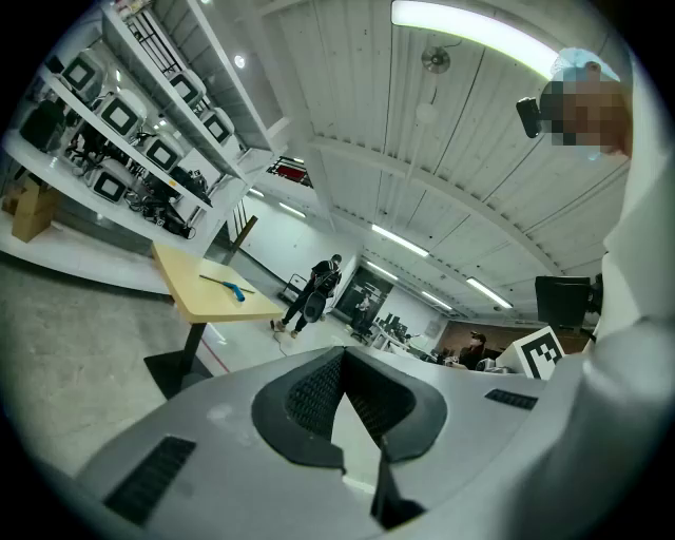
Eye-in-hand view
- the spot at pixel x=364, y=314 camera depth: 5.43 metres
- lens-to-spot at pixel x=237, y=229 distance: 4.60 metres
- nearer item, the spot at pixel x=223, y=250 vs the spot at pixel x=309, y=236: The spot at pixel x=223, y=250
